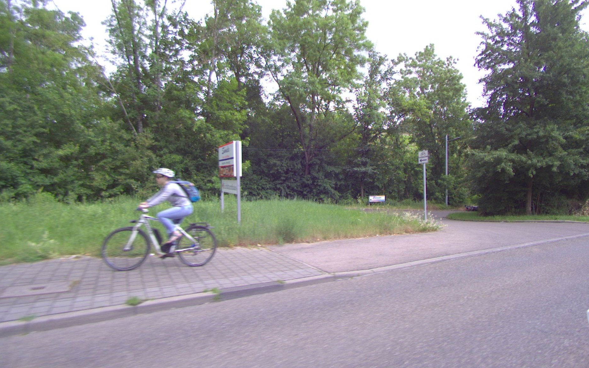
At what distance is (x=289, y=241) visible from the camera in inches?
326

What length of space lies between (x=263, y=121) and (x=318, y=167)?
8.93 m

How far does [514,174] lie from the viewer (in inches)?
714

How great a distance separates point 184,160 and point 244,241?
15.9m

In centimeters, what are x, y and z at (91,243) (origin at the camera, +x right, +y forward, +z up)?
(-414, 641, -115)

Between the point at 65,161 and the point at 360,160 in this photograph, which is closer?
the point at 65,161

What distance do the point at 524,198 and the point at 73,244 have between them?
2238 cm

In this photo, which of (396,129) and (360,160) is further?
(360,160)

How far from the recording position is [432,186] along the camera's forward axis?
3850cm

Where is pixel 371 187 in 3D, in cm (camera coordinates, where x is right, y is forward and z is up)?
(930, 3739, -39)

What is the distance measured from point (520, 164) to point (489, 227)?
10203 mm

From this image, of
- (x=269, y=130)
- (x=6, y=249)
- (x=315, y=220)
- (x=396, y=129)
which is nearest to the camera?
(x=6, y=249)

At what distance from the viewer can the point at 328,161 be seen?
127 ft

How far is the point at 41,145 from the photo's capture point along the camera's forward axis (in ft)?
61.6

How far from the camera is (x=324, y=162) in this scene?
36.3 metres

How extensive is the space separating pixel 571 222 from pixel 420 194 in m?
28.6

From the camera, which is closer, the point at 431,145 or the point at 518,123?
the point at 518,123

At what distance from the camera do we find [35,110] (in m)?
20.7

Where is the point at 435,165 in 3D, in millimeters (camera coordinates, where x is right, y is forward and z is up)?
(17882, 39220, 2216)

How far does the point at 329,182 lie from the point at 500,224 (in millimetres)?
24179

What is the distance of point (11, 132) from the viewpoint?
59.6ft

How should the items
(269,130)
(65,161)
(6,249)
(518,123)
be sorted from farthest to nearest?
(269,130) → (65,161) → (518,123) → (6,249)

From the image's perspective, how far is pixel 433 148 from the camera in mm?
40839
